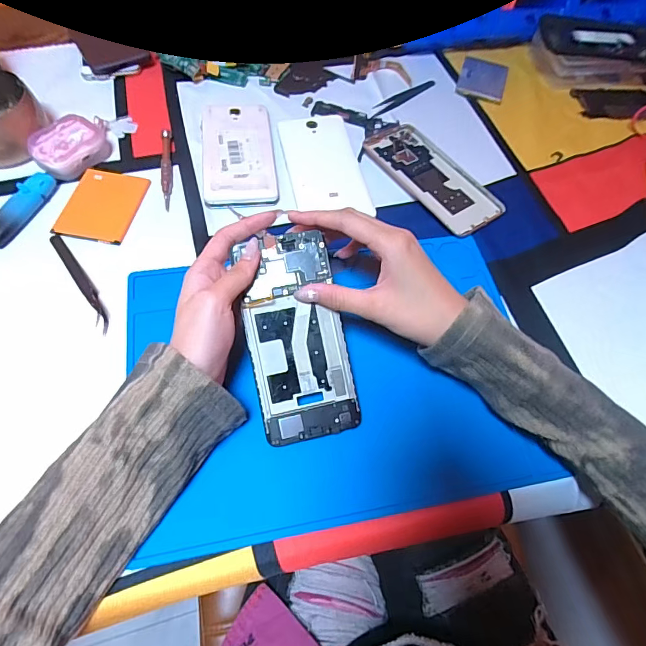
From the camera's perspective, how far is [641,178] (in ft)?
1.546

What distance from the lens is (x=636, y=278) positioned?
402 mm

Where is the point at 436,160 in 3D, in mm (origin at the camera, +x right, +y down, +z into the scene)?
(123, -177, 467)

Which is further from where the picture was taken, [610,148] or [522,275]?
[610,148]

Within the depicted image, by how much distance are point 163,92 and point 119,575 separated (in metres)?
0.483

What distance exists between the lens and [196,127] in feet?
1.528

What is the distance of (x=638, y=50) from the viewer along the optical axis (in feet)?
1.736

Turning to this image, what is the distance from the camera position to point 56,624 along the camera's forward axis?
23.8 centimetres

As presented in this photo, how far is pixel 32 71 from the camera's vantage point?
0.483 metres

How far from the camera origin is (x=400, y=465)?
320 mm

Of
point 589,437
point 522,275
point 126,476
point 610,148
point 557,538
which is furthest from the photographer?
point 557,538

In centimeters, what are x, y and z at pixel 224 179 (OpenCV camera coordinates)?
(-9.6, -13.9, 41.6)

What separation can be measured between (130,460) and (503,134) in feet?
1.669

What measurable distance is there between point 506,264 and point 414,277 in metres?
0.167

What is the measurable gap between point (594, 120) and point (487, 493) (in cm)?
47.2

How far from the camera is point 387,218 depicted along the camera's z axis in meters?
0.423

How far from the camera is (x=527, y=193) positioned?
0.456 meters

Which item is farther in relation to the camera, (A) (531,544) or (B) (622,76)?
(A) (531,544)

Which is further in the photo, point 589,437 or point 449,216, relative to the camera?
point 449,216

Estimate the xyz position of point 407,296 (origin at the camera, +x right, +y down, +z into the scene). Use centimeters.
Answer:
(5.8, -1.8, 29.1)

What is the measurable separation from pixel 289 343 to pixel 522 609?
35.1cm

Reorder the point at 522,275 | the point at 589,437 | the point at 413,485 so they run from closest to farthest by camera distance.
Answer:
1. the point at 589,437
2. the point at 413,485
3. the point at 522,275

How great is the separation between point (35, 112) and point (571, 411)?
21.19 inches
